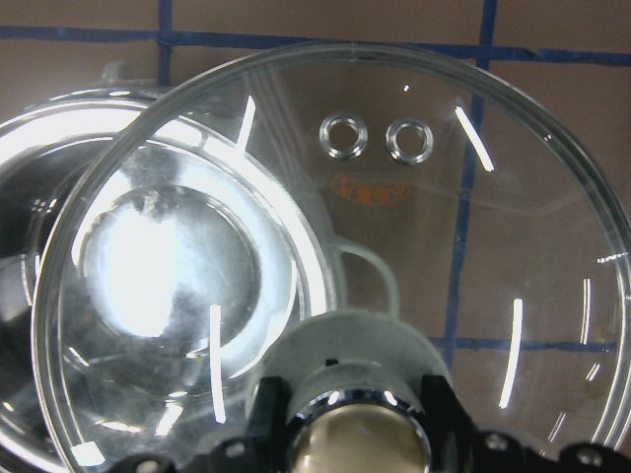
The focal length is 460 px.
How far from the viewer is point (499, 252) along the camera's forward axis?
38.2 centimetres

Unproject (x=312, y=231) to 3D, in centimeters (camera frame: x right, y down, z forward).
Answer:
(-0.3, -0.3, 27.3)

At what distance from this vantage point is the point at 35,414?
290mm

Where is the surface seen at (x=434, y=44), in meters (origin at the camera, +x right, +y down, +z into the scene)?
(0.088, -0.145, 0.347)

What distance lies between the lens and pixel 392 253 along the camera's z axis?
380mm

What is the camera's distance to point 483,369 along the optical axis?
40.5 centimetres

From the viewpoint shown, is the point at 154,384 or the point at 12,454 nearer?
the point at 12,454

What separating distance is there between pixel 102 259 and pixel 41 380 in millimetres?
131

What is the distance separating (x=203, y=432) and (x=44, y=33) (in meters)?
0.318

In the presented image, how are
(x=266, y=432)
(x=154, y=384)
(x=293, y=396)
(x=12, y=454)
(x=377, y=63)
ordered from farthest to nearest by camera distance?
1. (x=154, y=384)
2. (x=12, y=454)
3. (x=377, y=63)
4. (x=293, y=396)
5. (x=266, y=432)

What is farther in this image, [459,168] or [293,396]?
[459,168]

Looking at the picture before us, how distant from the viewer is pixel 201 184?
29.4cm

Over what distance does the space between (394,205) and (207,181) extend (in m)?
0.153

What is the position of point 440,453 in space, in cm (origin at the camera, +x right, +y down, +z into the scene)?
(3.5, 6.3, 13.2)

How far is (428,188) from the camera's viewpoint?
36.8cm

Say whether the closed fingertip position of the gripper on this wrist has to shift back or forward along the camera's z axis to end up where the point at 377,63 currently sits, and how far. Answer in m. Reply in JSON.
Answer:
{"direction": "forward", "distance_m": 0.026}

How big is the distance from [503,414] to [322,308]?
0.792ft

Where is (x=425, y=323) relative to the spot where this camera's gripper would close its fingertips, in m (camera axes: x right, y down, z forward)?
(0.081, 0.017, 0.235)

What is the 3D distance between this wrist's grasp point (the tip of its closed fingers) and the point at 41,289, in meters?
0.137

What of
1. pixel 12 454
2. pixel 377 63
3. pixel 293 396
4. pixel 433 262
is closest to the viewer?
pixel 293 396

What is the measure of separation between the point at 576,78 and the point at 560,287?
16.7cm

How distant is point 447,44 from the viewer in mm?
347

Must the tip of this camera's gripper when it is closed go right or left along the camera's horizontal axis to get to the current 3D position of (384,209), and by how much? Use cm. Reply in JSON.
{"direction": "right", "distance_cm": 4.2}

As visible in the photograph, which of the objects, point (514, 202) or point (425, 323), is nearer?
point (514, 202)

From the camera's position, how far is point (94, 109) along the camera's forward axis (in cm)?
23.6

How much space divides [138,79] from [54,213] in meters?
0.118

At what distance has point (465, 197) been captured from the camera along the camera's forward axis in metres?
0.371
